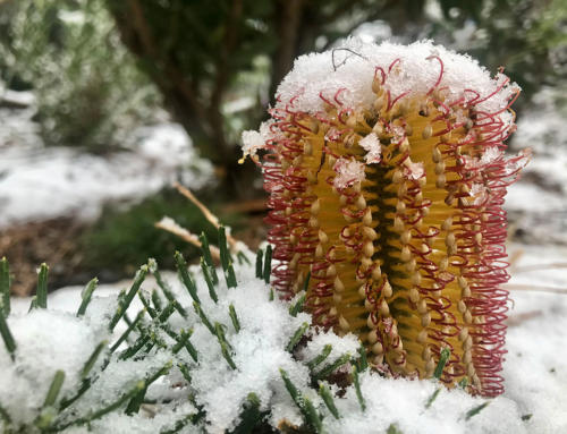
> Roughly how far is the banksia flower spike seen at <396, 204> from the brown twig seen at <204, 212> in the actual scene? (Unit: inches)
Looks like 3.2 inches.
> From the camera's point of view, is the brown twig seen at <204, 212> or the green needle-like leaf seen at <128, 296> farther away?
The brown twig, it's more distant.
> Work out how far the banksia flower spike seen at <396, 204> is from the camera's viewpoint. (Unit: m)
I'd estimate 0.174 metres.
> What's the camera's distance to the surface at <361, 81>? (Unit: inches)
Close to 6.9 inches.
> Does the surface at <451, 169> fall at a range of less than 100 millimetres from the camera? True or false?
False
